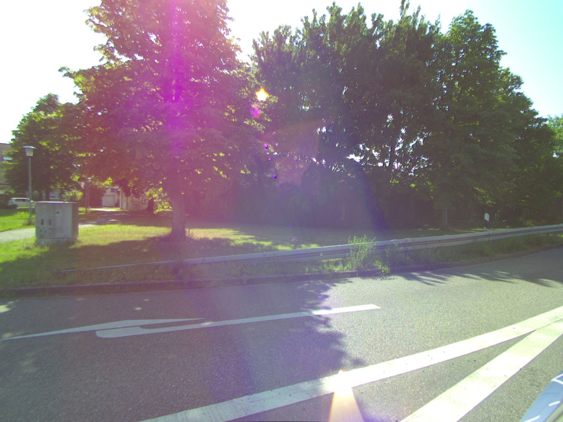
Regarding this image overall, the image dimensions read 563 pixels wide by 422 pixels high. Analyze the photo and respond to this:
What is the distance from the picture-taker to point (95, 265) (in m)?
7.55

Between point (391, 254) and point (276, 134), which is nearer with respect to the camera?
point (391, 254)

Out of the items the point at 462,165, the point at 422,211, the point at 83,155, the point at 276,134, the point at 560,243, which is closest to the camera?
the point at 83,155

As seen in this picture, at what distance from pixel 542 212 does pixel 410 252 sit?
23697 millimetres

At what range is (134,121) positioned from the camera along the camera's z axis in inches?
425

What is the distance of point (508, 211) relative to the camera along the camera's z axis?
2812 centimetres

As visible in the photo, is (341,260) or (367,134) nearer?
(341,260)

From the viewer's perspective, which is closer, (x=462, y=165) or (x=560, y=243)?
(x=560, y=243)

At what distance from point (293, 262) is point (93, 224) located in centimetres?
1528

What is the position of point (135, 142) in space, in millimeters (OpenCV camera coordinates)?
(-3862, -1737, 9226)

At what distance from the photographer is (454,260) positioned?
9489mm

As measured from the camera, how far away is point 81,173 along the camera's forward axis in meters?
9.92

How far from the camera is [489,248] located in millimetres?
10610

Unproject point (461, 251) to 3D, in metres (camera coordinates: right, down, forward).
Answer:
(5.23, 1.14, 10.17)

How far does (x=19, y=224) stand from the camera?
1774 cm

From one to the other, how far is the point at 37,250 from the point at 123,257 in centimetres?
288

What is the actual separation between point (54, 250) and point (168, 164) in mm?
3770

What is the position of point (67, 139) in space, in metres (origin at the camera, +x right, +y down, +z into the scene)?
(-6.39, -2.06, 10.44)

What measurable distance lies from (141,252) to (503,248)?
36.8 ft

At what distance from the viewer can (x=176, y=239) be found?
1160 cm

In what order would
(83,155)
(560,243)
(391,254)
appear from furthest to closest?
(560,243) > (83,155) > (391,254)

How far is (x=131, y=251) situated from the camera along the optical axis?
9.24 meters

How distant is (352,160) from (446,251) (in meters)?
8.52
